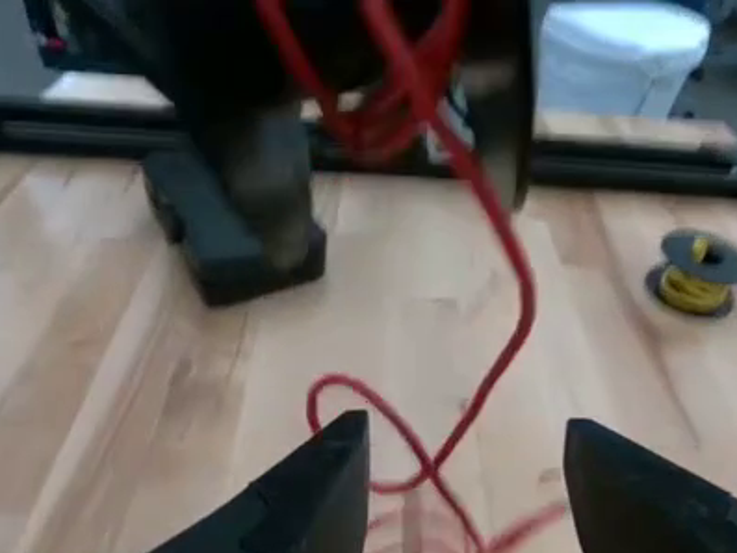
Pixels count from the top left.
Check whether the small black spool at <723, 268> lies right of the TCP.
yes
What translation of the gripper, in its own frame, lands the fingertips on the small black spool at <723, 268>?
21.3 cm right, 5.0 cm down and 33.0 cm forward
